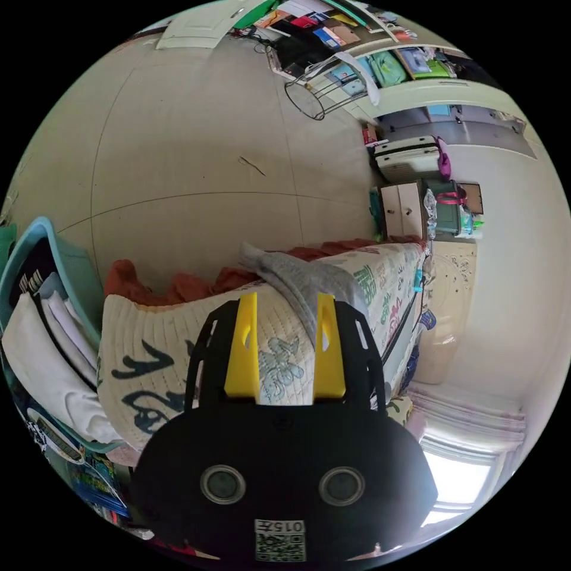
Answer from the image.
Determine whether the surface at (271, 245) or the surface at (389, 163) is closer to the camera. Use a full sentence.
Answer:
Between the surface at (271, 245) and the surface at (389, 163), the one closer to the camera is the surface at (271, 245).
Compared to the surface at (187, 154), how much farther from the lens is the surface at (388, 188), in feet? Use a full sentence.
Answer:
Taking the surface at (187, 154) as the reference, the surface at (388, 188) is farther away by 3.6 feet.
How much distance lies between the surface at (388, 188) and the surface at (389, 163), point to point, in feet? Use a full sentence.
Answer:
The distance from the surface at (388, 188) to the surface at (389, 163) is 1.2 feet.
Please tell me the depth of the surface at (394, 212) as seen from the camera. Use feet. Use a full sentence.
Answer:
By my estimate, the surface at (394, 212) is 5.3 feet from the camera.
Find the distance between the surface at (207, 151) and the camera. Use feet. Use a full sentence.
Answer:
From the viewpoint of this photo, the surface at (207, 151) is 1.8 feet away.
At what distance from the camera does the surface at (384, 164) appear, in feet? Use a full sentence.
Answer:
The surface at (384, 164) sits 5.1 feet from the camera.
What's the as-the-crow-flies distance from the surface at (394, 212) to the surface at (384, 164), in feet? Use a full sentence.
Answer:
The surface at (394, 212) and the surface at (384, 164) sit about 2.3 feet from each other.
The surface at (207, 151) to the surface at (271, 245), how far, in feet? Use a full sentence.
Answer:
The 3D distance between the surface at (207, 151) and the surface at (271, 245) comes to 1.8 feet.
